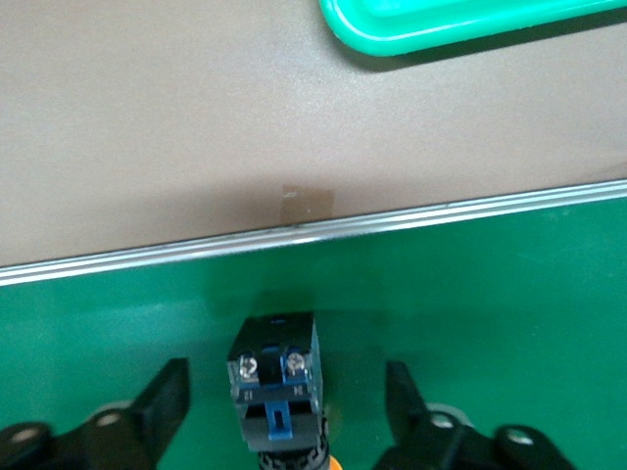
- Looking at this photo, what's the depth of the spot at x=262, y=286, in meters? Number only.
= 0.153
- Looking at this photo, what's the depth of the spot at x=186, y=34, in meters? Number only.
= 0.194
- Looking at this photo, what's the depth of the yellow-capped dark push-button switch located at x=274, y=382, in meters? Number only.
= 0.127
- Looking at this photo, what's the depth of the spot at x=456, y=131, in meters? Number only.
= 0.202
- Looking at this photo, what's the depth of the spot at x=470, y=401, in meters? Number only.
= 0.163
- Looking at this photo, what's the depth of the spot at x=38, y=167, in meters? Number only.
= 0.213
